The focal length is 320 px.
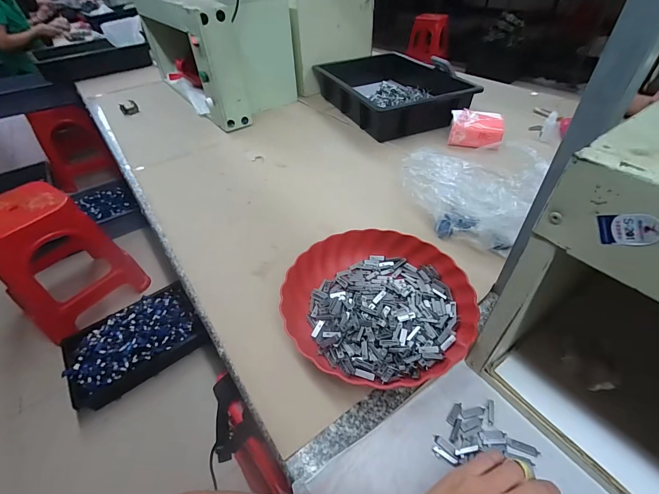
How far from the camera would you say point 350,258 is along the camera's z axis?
507 millimetres

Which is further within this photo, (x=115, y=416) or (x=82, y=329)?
(x=82, y=329)

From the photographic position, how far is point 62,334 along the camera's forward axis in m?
1.20

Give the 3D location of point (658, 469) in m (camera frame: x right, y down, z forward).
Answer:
(0.309, 0.209, 0.298)

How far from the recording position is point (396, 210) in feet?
2.03

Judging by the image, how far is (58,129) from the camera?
2.00 m

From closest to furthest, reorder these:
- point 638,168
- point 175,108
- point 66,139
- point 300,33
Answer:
point 638,168, point 300,33, point 175,108, point 66,139

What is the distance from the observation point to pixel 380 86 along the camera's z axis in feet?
3.06

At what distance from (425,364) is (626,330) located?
0.783 ft

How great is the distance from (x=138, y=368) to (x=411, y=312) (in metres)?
1.07

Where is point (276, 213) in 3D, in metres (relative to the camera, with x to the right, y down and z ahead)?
(-0.105, -0.066, 0.627)

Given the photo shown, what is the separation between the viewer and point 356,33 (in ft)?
3.46

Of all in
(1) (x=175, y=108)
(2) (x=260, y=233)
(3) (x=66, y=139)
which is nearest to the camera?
(2) (x=260, y=233)

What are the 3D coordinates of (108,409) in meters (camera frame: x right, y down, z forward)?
(-0.739, 0.545, 1.060)

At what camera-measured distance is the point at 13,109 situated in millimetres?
1806

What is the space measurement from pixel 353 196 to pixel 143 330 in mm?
931

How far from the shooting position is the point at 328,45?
1049 millimetres

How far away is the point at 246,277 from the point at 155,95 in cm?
95.3

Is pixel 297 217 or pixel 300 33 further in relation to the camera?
pixel 300 33

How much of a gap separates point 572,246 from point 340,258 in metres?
0.32

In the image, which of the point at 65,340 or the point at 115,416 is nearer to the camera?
the point at 115,416

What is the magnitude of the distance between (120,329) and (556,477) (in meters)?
1.27

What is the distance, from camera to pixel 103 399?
3.450 feet
